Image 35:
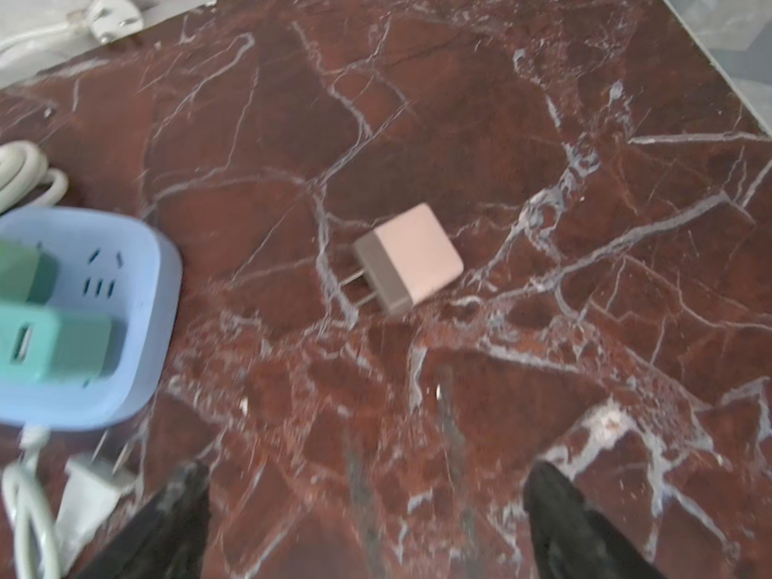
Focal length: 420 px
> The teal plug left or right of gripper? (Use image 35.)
Left
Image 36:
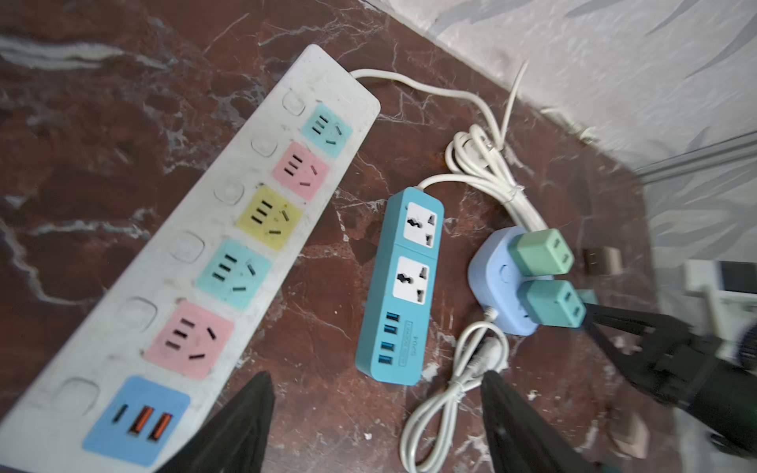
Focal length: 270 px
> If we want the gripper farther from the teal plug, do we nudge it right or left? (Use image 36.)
Left
